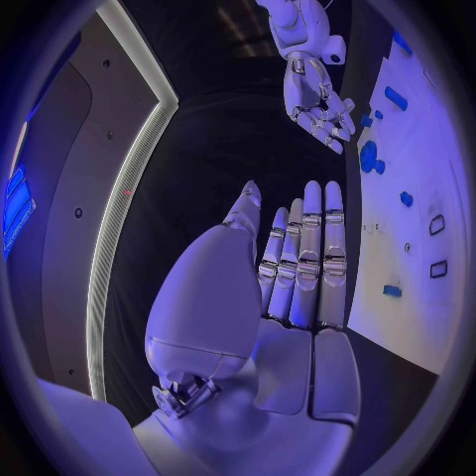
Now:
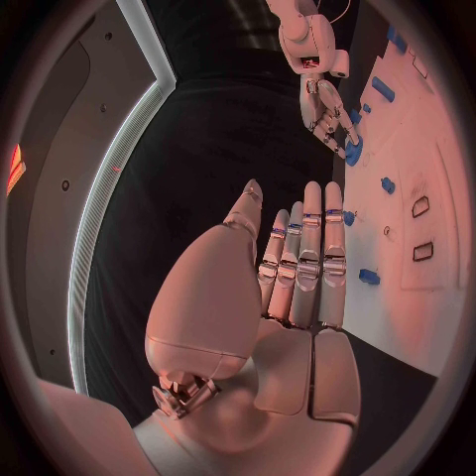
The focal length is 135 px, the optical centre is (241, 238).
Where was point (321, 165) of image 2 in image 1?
[330, 166]
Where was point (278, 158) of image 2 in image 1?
[285, 165]
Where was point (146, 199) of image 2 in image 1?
[158, 220]
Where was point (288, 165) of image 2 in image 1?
[296, 171]
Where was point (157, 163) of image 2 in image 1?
[166, 183]
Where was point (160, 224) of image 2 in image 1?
[173, 244]
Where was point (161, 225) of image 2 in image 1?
[174, 244]
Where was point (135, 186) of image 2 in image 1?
[147, 208]
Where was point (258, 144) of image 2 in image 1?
[264, 153]
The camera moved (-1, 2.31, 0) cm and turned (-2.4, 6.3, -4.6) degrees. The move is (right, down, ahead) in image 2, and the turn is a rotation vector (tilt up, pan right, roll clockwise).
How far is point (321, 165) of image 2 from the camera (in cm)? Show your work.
In image 1: (330, 166)
Lens distortion: too large to triangulate
Depth ≈ 54.7 cm
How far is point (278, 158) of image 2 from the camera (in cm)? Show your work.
In image 1: (285, 165)
Lens distortion: too large to triangulate
Depth ≈ 59.7 cm
